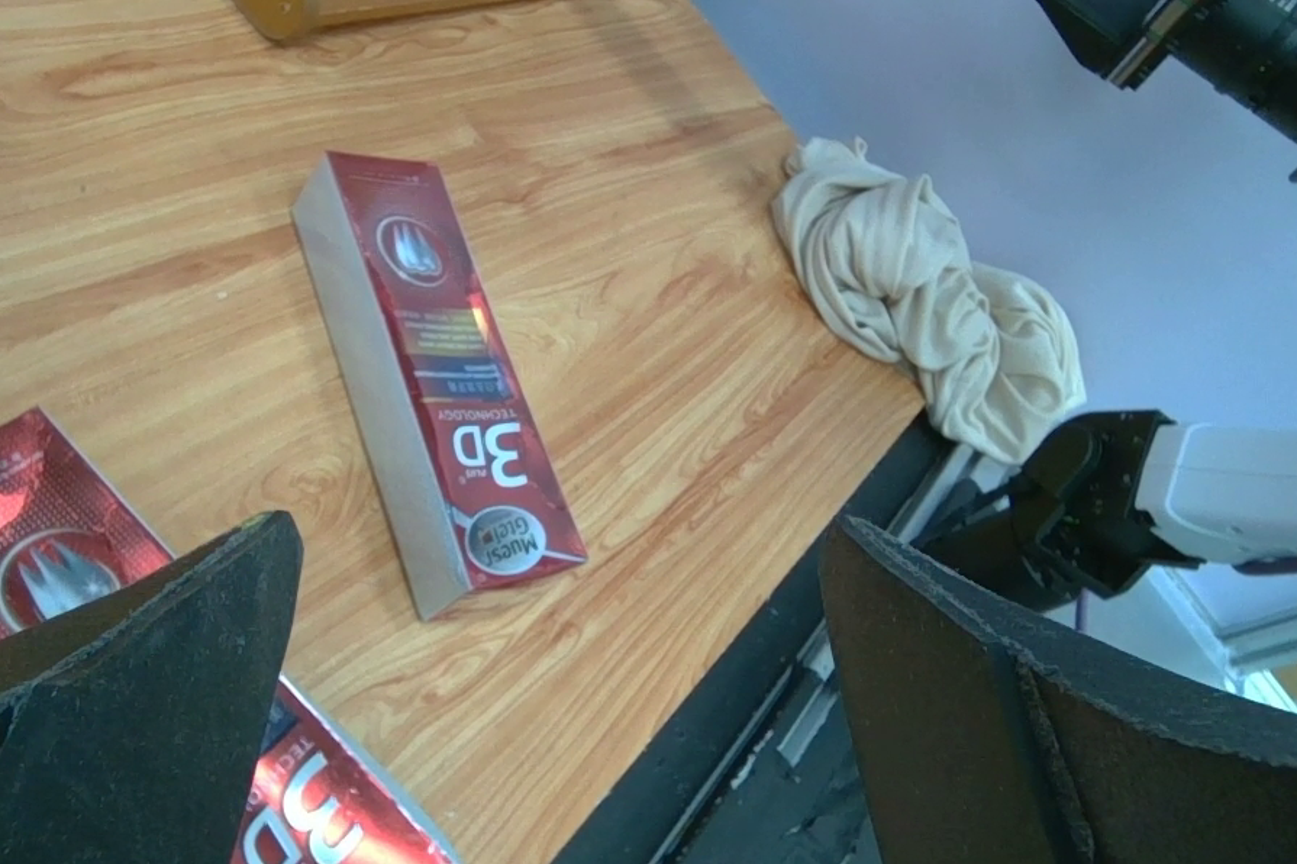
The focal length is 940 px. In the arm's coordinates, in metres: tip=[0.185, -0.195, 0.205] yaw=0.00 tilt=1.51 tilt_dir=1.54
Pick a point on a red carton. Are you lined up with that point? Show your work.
Red carton: pixel (483, 525)
Where the gripper would land if lowered straight down: (205, 806)
Offset right in the image: about 0.068 m
Offset up in the image: about 0.101 m
Image right, in the arm's axes = (cos(yaw), sin(yaw)) = (cos(0.00), sin(0.00)) = (1.000, 0.000)
Image up, in the arm's axes = (-sin(yaw), cos(yaw)) = (0.000, 1.000)
Move = offset right * image right + offset up * image up = 0.068 * (1.000, 0.000) + 0.101 * (0.000, 1.000) = (0.068, 0.101) m
Goal = tip + move = (0.185, -0.195) + (0.068, 0.101) = (0.253, -0.094) m
Length of the move = sqrt(0.068^2 + 0.101^2) = 0.122 m
Lined up (within 0.02 m)? 0.122 >= 0.02, so no
